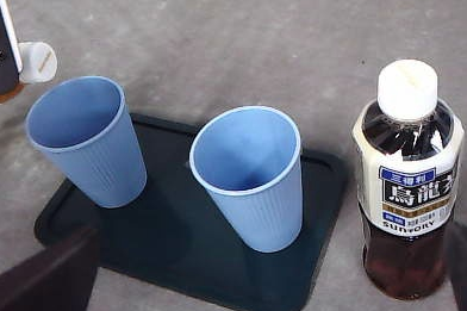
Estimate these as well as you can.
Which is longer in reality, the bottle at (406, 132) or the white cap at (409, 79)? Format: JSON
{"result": "bottle"}
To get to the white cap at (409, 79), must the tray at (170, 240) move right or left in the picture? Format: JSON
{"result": "right"}
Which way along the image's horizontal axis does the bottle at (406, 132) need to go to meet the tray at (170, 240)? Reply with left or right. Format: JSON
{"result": "left"}
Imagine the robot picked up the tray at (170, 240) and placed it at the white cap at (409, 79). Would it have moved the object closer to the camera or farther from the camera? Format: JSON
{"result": "closer"}
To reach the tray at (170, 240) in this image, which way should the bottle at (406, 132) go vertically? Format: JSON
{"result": "down"}
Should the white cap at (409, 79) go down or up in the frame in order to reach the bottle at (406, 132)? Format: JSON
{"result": "down"}
